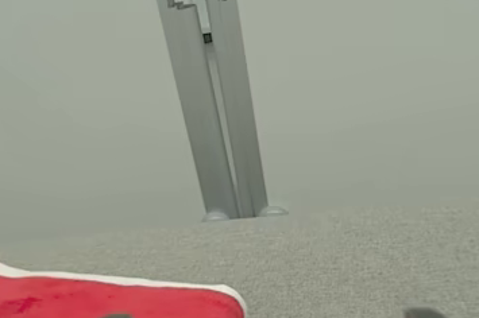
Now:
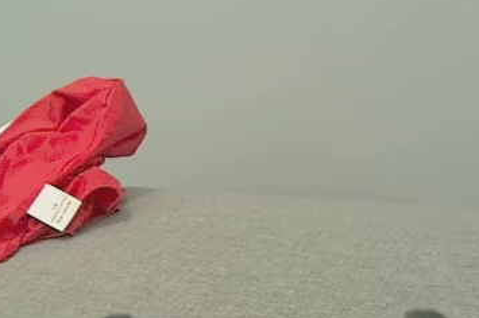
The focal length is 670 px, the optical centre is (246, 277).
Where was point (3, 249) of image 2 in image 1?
out of view
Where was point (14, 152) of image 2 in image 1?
out of view
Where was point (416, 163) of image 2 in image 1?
[71, 204]
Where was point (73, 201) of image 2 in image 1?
out of view
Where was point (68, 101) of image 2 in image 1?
out of view
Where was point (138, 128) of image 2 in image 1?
out of view
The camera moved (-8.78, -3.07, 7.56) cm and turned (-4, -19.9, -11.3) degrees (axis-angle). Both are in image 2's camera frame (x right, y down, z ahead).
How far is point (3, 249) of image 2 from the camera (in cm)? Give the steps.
Match in image 1: out of view, so can't triangulate
Depth by eye ≈ 46.3 cm
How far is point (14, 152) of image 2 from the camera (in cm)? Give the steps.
Match in image 1: out of view, so can't triangulate
Depth by eye ≈ 52.7 cm
